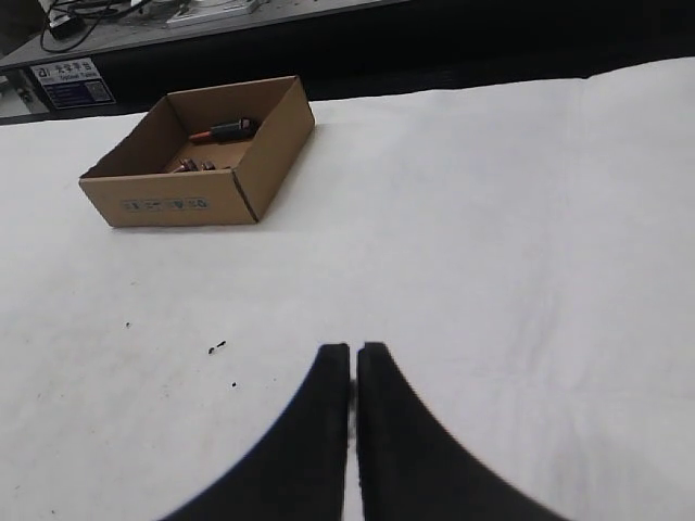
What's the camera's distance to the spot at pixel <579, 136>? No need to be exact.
Roughly 40 cm.

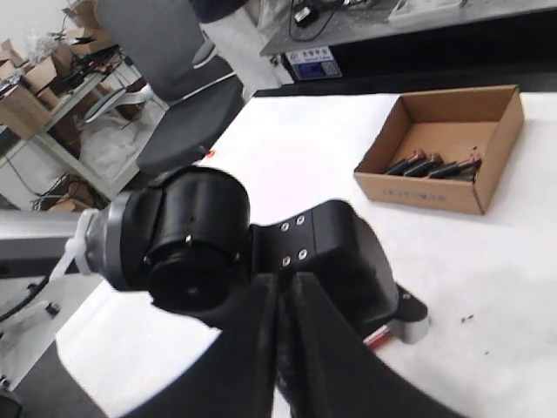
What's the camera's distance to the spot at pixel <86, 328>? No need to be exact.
Roughly 71 cm.

